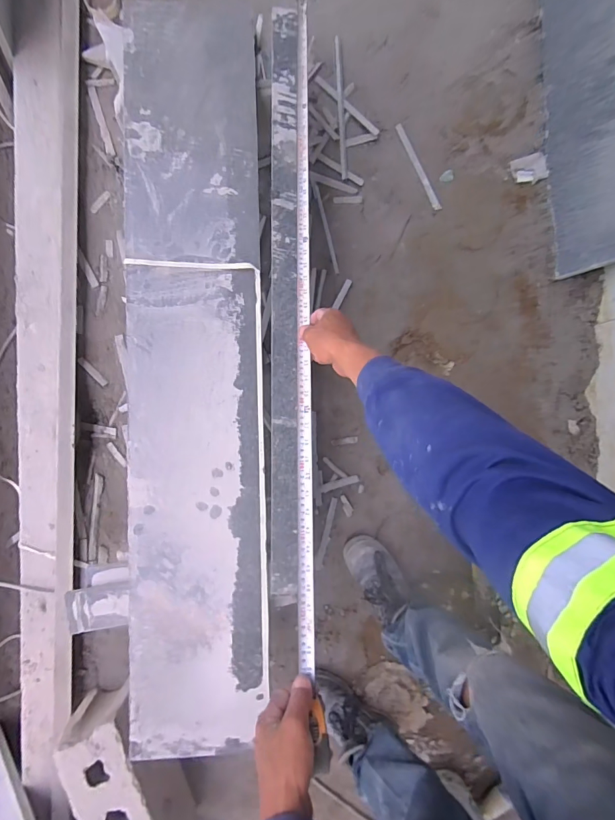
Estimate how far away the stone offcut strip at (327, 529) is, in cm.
105.4
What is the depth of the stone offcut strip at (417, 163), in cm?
110.5
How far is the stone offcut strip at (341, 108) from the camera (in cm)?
107.9
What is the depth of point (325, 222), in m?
1.07
